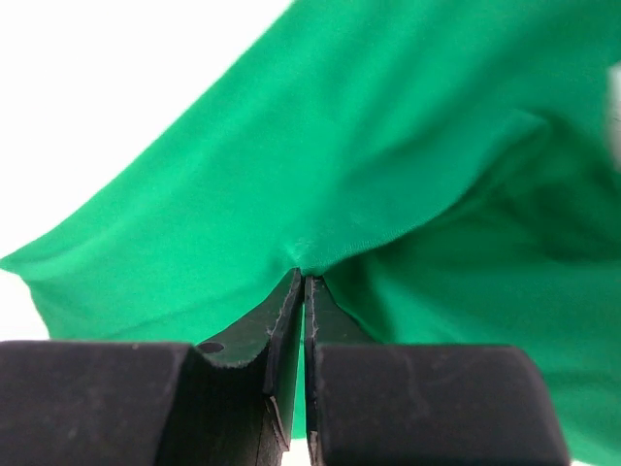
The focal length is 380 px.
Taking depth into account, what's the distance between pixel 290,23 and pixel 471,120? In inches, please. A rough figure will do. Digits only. 4
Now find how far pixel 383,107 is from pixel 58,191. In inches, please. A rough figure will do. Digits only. 13
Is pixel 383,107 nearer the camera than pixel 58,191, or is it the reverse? pixel 383,107
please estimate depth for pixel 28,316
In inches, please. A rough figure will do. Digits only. 19
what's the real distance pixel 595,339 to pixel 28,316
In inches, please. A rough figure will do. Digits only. 23
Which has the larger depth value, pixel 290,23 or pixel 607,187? pixel 290,23
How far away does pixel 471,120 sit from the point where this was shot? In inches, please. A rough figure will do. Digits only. 6
